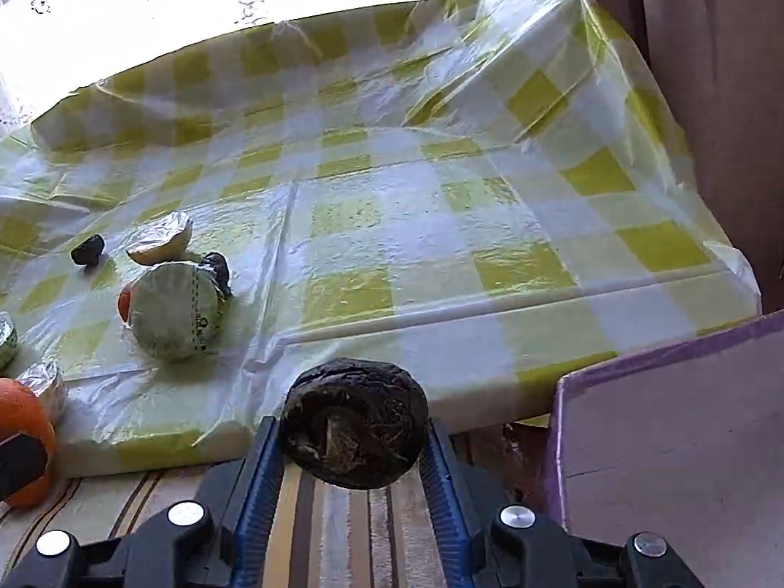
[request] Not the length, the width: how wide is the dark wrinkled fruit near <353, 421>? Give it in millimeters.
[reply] 37 millimeters.
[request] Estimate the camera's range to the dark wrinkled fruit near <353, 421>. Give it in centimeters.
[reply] 10.7 centimeters.
